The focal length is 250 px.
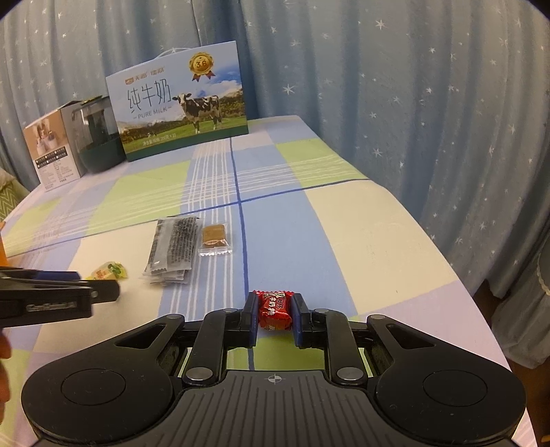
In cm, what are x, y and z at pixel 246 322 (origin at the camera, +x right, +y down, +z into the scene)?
(-1.0, 3.2, 9.4)

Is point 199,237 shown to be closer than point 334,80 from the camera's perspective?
Yes

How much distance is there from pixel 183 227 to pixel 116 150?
15.26 inches

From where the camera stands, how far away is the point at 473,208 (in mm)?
717

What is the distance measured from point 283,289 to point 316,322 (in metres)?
0.096

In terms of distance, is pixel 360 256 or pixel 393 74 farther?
pixel 393 74

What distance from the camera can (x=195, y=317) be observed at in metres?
0.180

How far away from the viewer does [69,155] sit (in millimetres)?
433

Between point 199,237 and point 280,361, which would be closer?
point 280,361

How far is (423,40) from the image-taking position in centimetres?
44.9

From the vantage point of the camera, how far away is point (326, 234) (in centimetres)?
23.7

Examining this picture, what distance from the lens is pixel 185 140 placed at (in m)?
0.483

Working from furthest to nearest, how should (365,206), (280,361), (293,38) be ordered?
(293,38) > (365,206) > (280,361)

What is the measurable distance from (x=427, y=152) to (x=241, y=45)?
25.36 inches

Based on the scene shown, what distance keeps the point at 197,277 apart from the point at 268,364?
0.100 m

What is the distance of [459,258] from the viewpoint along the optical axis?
844mm

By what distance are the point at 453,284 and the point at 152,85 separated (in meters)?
0.559

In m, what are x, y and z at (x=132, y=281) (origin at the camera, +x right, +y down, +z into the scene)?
(-0.132, 0.040, 0.212)

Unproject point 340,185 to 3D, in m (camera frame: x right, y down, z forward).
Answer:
(0.080, -0.064, 0.301)

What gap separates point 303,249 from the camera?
0.738 feet

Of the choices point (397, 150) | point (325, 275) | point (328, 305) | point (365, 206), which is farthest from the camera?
point (397, 150)

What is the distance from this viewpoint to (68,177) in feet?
1.508

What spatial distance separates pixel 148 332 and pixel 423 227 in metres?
1.044
